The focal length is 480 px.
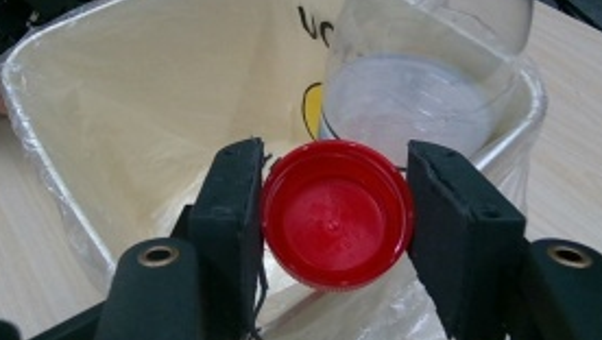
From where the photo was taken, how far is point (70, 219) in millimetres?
133

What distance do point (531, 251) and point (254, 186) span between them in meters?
0.045

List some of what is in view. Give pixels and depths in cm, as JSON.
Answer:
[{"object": "red bottle cap", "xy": [334, 214], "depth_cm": 9.6}]

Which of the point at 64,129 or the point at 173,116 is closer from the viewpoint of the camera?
the point at 64,129

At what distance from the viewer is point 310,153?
9.7 cm

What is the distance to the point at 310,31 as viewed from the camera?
0.261 metres

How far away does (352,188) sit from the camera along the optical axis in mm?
98

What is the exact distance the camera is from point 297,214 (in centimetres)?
9.7

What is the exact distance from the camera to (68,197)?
0.137m

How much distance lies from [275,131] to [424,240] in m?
0.237

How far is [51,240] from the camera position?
0.952ft

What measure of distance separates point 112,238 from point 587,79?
0.396 meters

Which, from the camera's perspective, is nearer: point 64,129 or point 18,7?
point 64,129

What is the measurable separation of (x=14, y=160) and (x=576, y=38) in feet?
1.556

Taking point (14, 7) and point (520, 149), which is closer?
point (520, 149)

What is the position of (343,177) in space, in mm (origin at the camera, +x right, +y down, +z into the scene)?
(9, 1, 99)

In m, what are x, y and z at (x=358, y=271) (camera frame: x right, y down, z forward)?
(0.011, 0.019, 0.091)

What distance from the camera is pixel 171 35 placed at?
22.8 centimetres
